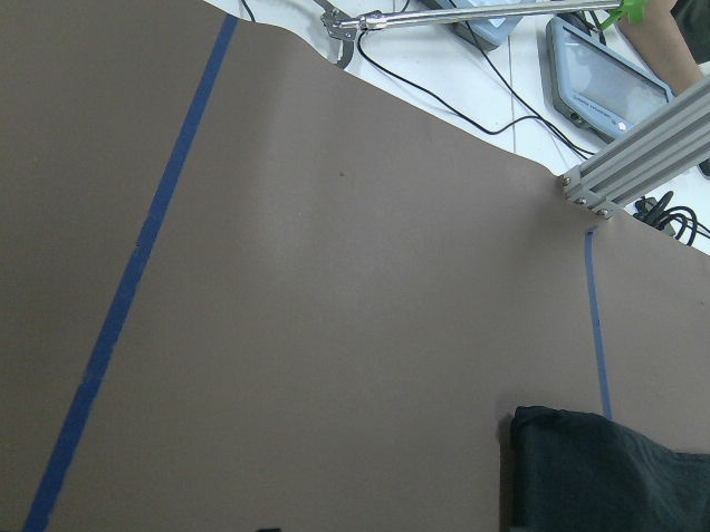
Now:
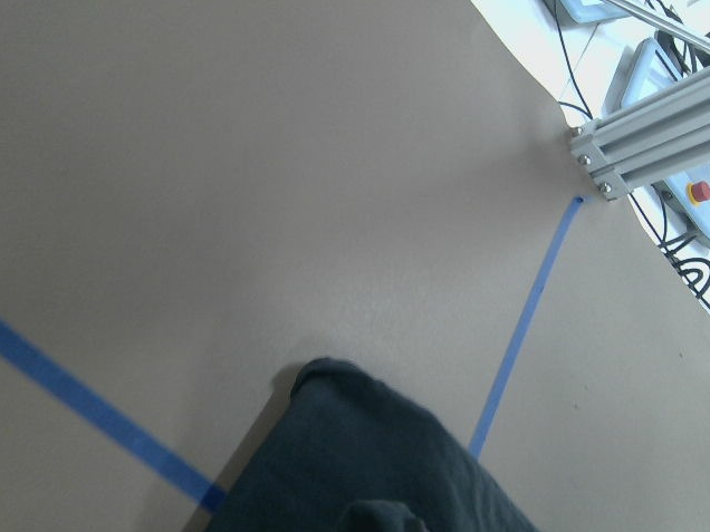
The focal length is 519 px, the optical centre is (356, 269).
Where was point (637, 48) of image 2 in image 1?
[547, 30]
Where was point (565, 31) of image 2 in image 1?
[489, 54]
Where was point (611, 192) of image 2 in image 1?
[608, 213]
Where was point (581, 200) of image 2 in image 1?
[590, 233]
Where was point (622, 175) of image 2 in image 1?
[613, 200]
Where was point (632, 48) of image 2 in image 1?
[542, 31]
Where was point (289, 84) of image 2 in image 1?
[389, 288]
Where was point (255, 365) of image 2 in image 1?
[476, 505]
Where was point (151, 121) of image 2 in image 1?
[337, 380]
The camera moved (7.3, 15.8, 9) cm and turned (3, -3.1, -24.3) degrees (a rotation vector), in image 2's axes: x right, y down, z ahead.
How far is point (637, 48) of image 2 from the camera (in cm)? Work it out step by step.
In image 1: (547, 30)
Lens distortion: small
With the camera's turn undone = (547, 30) rotated by (-3, 3.1, 24.3) degrees = (652, 161)
Disparity in y = 161 − 48 = 113 px
Pixels from centre = 161 − 269 = -108 px
Depth = (focal length × move down − pixels from centre × move ahead) ÷ disparity = (519 × 15.8 − (-108) × 9) ÷ 113 = (8200.2 − (-972)) ÷ 113 = 9172.2 ÷ 113 = 81.2 cm
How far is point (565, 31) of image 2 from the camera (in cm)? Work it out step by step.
In image 1: (489, 54)
Lens distortion: small
With the camera's turn undone = (489, 54) rotated by (-3, 3.1, 24.3) degrees = (588, 160)
Disparity in y = 160 − 31 = 129 px
Pixels from centre = 160 − 269 = -109 px
Depth = (focal length × move down − pixels from centre × move ahead) ÷ disparity = (519 × 15.8 − (-109) × 9) ÷ 129 = (8200.2 − (-981)) ÷ 129 = 9181.2 ÷ 129 = 71.2 cm
